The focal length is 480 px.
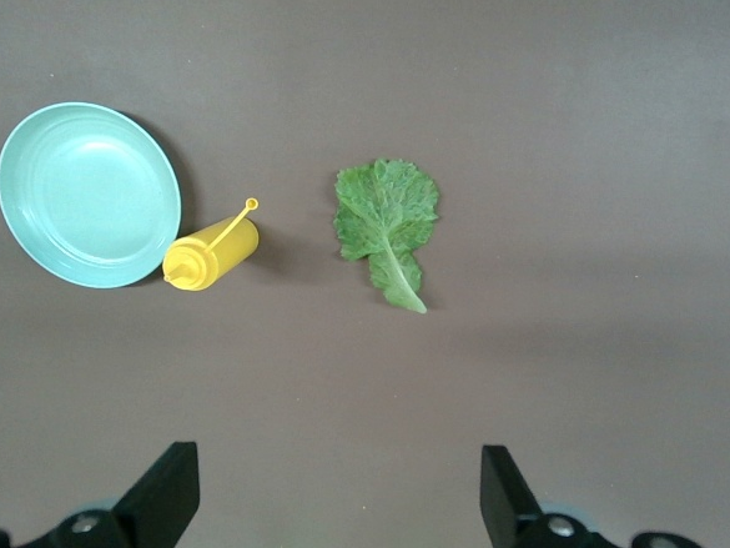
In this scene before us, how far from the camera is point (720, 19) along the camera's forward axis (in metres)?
0.472

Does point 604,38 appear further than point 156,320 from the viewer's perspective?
No

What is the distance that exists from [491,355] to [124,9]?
0.544m

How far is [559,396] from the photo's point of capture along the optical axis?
57.9 cm

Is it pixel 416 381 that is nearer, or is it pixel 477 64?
pixel 477 64

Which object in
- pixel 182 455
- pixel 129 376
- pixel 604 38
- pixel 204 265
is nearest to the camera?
pixel 182 455

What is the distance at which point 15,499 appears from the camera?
65.5 cm

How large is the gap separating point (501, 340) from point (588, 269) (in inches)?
5.01

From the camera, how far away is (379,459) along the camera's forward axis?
0.614 metres

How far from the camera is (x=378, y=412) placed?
597 mm

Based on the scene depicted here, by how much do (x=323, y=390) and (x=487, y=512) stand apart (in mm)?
470

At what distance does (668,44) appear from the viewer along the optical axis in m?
0.479

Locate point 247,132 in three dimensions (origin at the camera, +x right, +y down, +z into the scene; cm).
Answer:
(-12.5, -15.1, 52.1)

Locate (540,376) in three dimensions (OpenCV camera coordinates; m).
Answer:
(0.212, 0.123, 0.574)

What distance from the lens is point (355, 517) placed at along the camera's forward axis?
638 millimetres

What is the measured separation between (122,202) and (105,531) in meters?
0.505

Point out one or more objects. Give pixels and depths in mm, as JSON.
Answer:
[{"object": "yellow squeeze bottle", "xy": [212, 252], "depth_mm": 414}, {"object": "mint-green plate", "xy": [86, 191], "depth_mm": 541}, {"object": "green lettuce leaf", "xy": [386, 222], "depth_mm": 519}]

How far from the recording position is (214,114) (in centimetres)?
51.8
